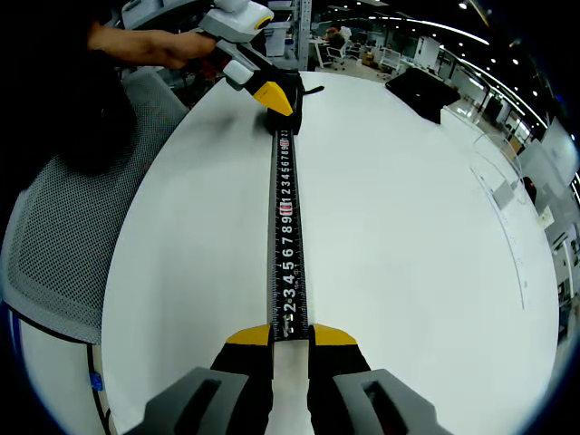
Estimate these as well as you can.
Question: what is distance of the spot at (178, 273) to the camera
A. 23 mm B. 140 mm C. 41 mm D. 76 mm
Answer: B

Question: The spot at (381, 194) is it farther from camera than the spot at (383, 93)?
A. Yes B. No
Answer: B

Question: The spot at (444, 309) is how far from the camera?
A. 65 mm B. 129 mm
Answer: B

Question: Is the spot at (251, 324) nearer to the camera than the spot at (455, 226), or the other way round?
A. the spot at (455, 226) B. the spot at (251, 324)
Answer: B

Question: How far away does the spot at (355, 237) sit from the point where this was shot?
A. 268 mm B. 163 mm
Answer: B

